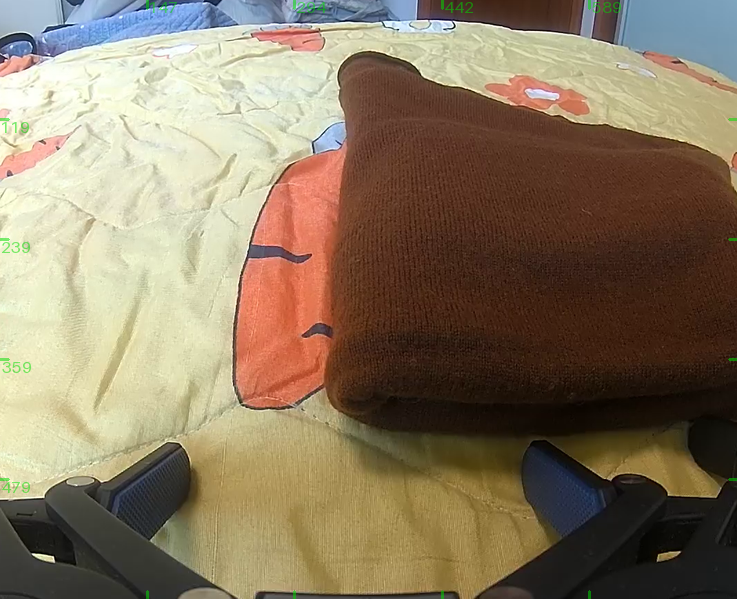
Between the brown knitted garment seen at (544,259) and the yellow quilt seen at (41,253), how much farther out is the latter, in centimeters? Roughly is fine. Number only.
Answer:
6
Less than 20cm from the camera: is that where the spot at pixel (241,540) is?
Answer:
yes
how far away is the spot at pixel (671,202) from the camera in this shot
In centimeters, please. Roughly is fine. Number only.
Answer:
17
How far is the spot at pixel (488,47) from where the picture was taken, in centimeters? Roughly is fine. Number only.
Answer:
56
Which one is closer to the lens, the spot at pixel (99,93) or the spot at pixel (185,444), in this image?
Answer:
spot at pixel (185,444)
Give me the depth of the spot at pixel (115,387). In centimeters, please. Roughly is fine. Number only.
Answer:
16
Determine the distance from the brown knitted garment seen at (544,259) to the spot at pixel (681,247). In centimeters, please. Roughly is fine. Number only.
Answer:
5
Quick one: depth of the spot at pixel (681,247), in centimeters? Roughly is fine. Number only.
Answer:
16
